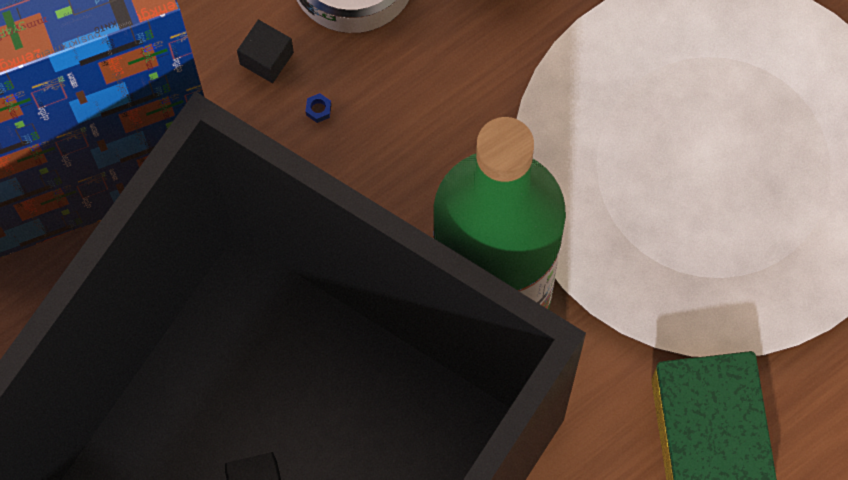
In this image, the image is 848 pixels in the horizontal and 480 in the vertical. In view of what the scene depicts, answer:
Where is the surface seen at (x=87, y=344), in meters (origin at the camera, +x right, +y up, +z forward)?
(-0.197, -0.061, 1.282)

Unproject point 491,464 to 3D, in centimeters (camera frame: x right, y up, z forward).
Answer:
(3.6, -12.0, 117.7)

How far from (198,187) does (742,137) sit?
0.381 metres

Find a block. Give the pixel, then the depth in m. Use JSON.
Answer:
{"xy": [265, 51], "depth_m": 1.457}

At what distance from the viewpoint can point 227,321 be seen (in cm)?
142.6

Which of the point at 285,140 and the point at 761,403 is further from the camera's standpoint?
the point at 285,140

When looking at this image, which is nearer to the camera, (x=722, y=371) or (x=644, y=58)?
(x=722, y=371)

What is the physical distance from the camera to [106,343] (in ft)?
4.317

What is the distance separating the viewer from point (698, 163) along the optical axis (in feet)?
4.775

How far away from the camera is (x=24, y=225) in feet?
4.609

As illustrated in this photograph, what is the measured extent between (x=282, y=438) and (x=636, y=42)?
0.356 meters

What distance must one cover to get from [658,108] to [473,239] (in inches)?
11.30

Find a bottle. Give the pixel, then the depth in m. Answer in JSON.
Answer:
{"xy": [504, 210], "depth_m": 1.201}

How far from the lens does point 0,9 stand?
3.922 feet

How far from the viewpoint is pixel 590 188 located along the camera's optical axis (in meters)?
1.449

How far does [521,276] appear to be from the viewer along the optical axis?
1253mm

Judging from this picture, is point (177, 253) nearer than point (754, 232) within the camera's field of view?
Yes

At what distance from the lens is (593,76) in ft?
4.815

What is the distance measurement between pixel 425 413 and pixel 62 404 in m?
0.240
